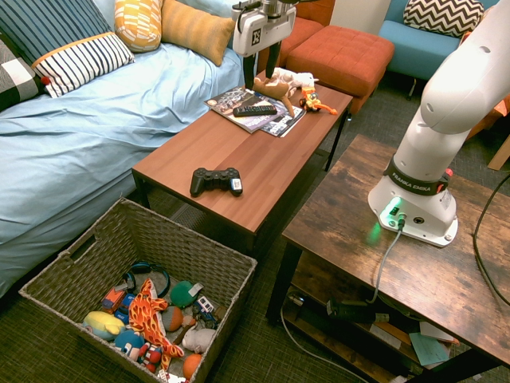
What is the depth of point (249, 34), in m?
0.64
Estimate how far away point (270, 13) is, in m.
0.65
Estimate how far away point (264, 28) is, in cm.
68.0
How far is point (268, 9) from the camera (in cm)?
64.3
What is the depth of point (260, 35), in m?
0.68
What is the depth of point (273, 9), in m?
0.65
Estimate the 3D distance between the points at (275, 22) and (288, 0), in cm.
17.8
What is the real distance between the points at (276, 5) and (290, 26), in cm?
12.9
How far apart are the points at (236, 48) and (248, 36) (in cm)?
3.7
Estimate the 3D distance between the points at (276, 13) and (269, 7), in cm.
1.9
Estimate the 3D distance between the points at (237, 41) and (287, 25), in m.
0.17
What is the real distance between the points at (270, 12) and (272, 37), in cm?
7.4
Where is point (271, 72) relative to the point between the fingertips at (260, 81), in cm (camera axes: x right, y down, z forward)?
2.9, -2.9, 1.1
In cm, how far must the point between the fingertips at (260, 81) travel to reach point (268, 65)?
4.9
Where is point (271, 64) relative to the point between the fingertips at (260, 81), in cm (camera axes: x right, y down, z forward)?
2.9, -4.4, -0.3
